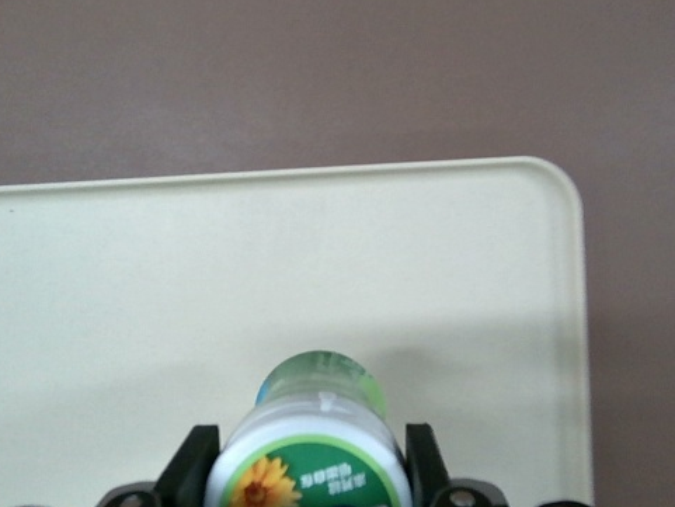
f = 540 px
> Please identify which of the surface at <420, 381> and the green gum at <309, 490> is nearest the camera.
The green gum at <309, 490>
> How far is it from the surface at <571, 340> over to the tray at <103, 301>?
27.9 centimetres
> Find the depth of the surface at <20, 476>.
31.9 centimetres
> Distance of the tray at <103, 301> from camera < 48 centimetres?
Yes
